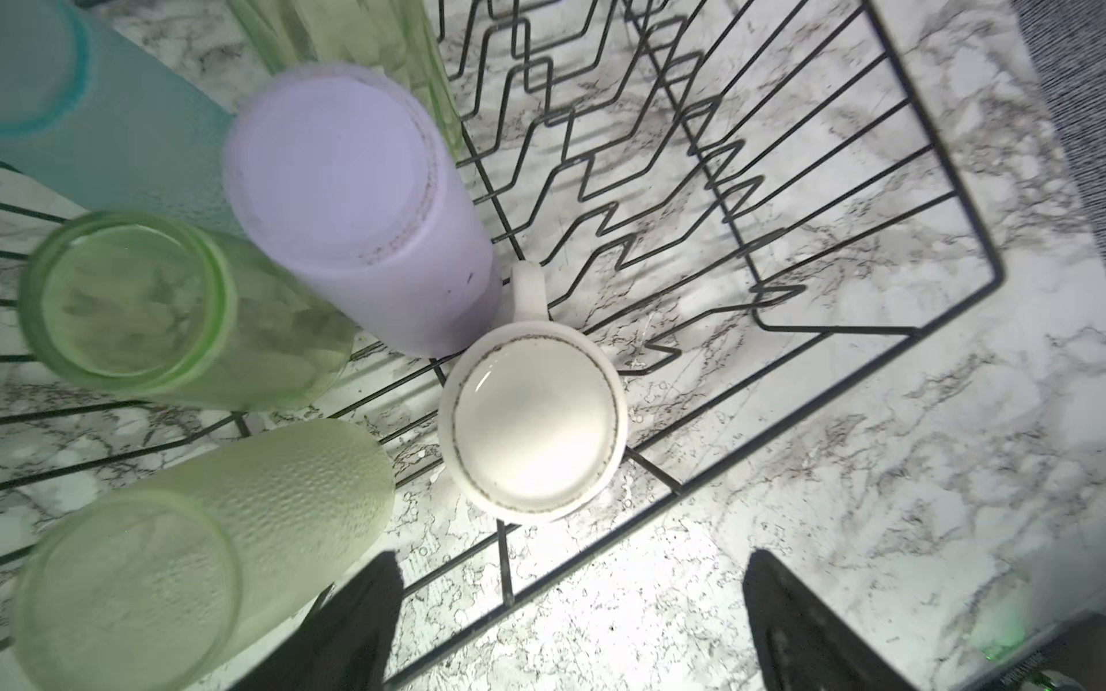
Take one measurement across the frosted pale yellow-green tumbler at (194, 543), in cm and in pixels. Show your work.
Actual size ~ 5.5 cm
Opposite edges: (155, 473), (251, 645)
Size in pixels = sqrt((251 - 155)**2 + (645 - 473)**2) = 197 px
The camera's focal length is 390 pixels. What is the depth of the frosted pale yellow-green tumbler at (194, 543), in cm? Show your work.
Depth = focal length * actual size / size in pixels = 390 * 5.5 / 197 = 10.9 cm
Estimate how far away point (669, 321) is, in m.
0.289
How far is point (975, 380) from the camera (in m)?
0.330
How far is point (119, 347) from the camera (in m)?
0.136
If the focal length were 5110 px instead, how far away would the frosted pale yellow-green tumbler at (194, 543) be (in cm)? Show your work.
Depth = focal length * actual size / size in pixels = 5110 * 5.5 / 197 = 142.7 cm
